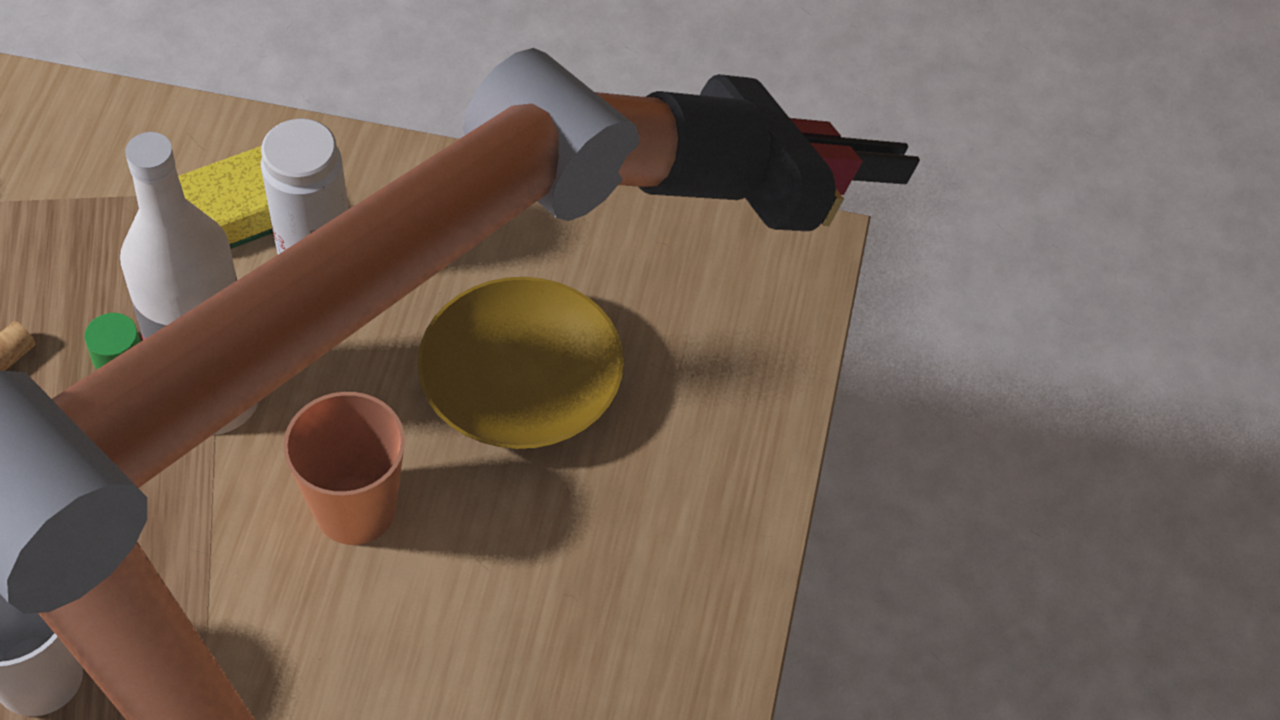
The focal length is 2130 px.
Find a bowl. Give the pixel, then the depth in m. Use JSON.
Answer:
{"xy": [520, 362], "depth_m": 1.679}

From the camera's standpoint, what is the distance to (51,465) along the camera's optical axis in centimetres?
83.7

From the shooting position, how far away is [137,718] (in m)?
1.041

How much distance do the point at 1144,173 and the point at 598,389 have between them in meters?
1.499

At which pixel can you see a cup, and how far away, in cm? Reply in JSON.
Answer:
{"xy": [347, 460], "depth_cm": 160.3}

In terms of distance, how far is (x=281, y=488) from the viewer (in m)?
1.615

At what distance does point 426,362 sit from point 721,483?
0.808ft

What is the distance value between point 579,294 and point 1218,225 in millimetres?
1471

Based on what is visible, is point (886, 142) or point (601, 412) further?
point (601, 412)

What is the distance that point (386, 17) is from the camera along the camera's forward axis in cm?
305.1

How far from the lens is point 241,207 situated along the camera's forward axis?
1.713 m

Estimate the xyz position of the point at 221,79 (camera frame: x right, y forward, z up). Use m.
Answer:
(-0.584, 2.979, 0.392)

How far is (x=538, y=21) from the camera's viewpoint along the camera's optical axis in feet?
10.025

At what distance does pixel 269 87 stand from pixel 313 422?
1.507m

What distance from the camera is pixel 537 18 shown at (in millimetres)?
3059

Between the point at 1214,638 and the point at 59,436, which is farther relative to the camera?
the point at 1214,638

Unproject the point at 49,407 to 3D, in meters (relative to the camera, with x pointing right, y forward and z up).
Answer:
(-0.240, 0.867, -0.019)

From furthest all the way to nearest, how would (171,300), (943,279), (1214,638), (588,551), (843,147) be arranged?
(943,279)
(1214,638)
(588,551)
(171,300)
(843,147)

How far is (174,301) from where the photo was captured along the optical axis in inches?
58.55
